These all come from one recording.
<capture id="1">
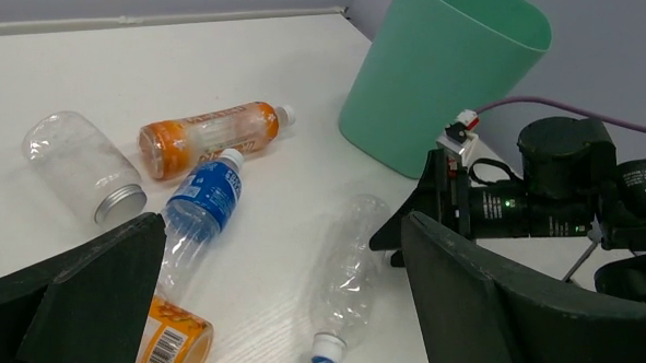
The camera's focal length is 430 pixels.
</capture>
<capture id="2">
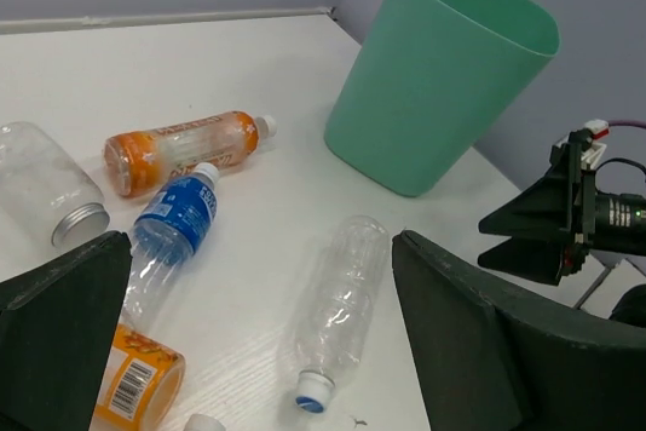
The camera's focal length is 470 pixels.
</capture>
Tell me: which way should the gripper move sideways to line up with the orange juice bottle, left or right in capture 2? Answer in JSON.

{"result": "left"}

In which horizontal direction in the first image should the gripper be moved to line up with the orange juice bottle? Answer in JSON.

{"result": "left"}

